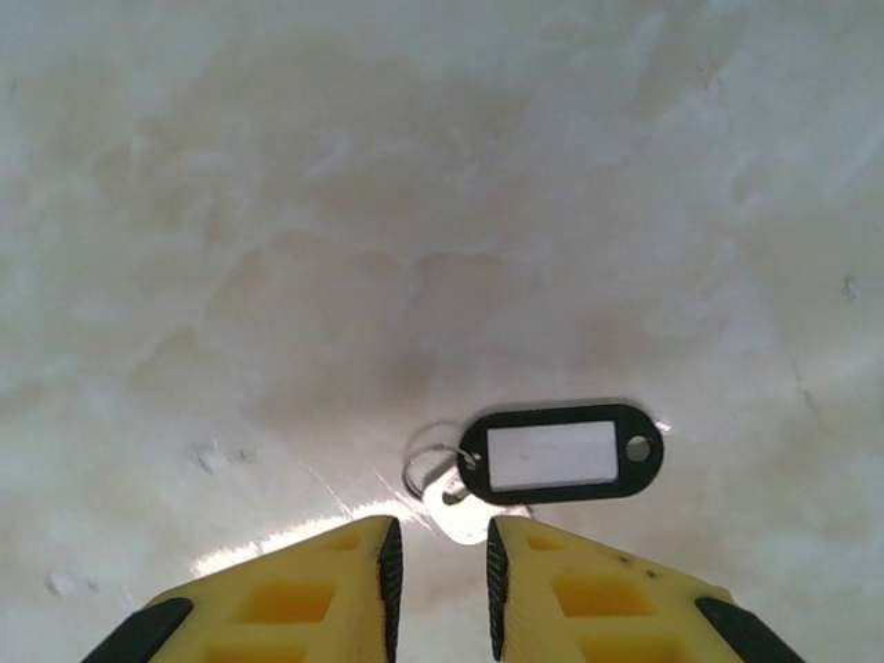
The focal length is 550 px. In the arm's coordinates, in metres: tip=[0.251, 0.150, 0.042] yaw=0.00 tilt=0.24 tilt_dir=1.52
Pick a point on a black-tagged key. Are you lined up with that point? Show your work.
Black-tagged key: pixel (560, 453)
Where the gripper would land: (442, 453)
Gap right in the image: about 0.027 m
Gap up in the image: about 0.000 m
Image right, in the arm's axes = (cos(yaw), sin(yaw)) = (cos(0.00), sin(0.00)) = (1.000, 0.000)
Image up, in the arm's axes = (-sin(yaw), cos(yaw)) = (0.000, 1.000)
Move = gap right * image right + gap up * image up = 0.027 * (1.000, 0.000) + 0.000 * (0.000, 1.000) = (0.027, 0.000) m
Target = tip + move = (0.251, 0.150) + (0.027, 0.000) = (0.278, 0.150) m
Distance to move = sqrt(0.027^2 + 0.000^2) = 0.027 m
Lined up (within 0.02 m)? 0.027 >= 0.02, so no
